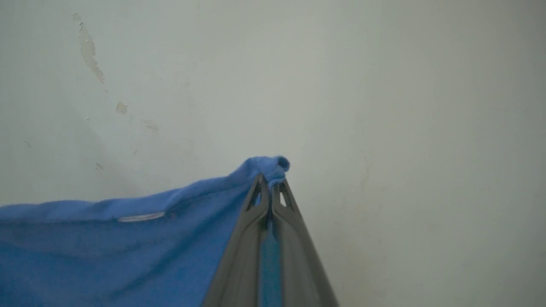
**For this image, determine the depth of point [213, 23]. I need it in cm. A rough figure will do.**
24 centimetres, roughly.

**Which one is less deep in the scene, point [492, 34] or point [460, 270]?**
Looks like point [492, 34].

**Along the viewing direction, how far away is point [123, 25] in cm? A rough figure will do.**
25 centimetres or so.

